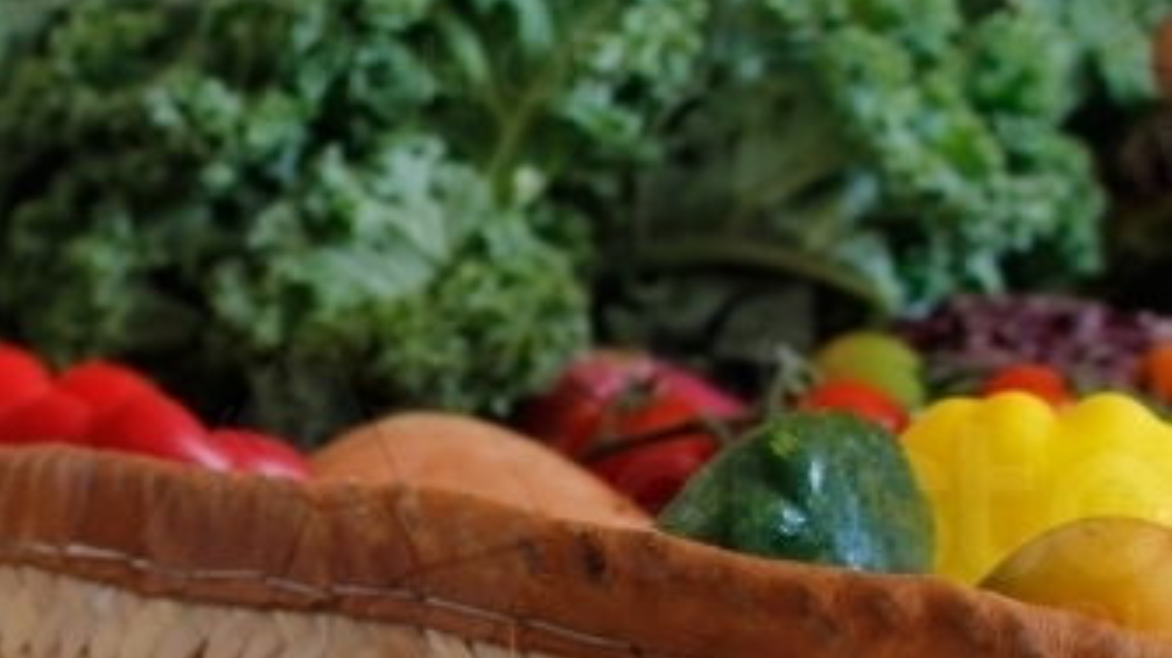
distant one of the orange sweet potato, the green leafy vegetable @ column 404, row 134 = The green leafy vegetable.
